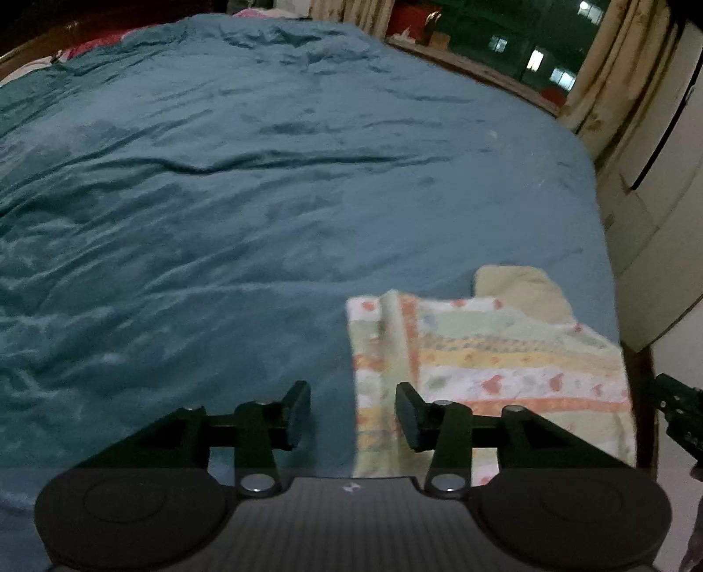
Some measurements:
### How far from the camera would you say the point at <164, 481> is?
0.054 meters

### Is the point at <494, 426> in excess of 0.07 meters from the lens? Write 1 for yes and 0 for no.
1

### What's the camera's distance to the point at <85, 362>?
0.182 meters

### what is distance of the point at <106, 321> to the camera
0.205 meters

### Roughly how far is the point at <494, 426> from the point at <164, 481> in the actual scene?
0.093 meters

### Say how far the point at <85, 362> is from the point at <95, 445>.
0.067 meters

